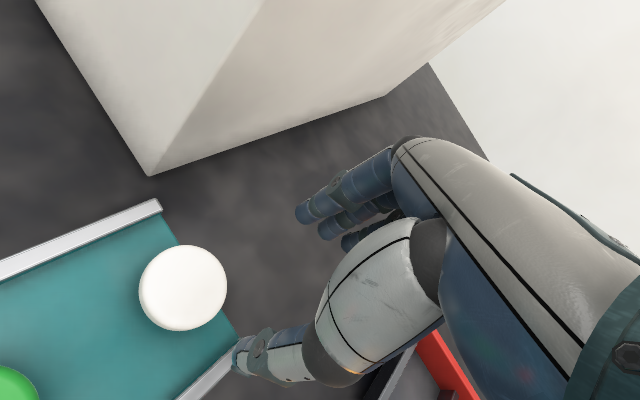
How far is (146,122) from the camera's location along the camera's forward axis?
0.216 meters

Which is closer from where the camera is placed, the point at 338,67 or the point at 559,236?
the point at 559,236

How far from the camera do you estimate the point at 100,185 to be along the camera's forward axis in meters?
0.223

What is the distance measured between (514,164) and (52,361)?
1366 millimetres

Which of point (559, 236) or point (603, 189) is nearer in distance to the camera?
point (559, 236)

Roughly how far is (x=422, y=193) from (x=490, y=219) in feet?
0.082

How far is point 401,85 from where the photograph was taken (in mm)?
596

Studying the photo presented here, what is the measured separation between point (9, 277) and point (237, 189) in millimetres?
162

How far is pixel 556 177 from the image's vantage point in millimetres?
1160

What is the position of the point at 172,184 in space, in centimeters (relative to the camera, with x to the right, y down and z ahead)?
(-11.2, -1.2, 25.5)

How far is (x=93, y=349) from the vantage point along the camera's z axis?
162mm

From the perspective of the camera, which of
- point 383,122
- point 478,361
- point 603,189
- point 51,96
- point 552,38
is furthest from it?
point 603,189

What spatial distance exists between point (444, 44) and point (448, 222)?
427mm

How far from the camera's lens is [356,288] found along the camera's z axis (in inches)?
3.41

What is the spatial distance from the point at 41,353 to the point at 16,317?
1.9cm

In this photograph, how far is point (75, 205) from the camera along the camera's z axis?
0.686 ft

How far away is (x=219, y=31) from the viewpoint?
151 mm

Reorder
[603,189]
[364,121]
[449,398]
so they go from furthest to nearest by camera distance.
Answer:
[603,189]
[364,121]
[449,398]

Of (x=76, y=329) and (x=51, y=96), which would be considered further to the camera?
(x=51, y=96)

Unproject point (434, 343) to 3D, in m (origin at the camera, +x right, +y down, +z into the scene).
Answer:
(0.110, 0.138, 0.324)

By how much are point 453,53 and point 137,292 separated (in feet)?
4.264

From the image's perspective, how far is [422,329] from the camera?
8.3cm

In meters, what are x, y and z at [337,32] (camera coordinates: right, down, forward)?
(0.011, -0.101, 0.202)
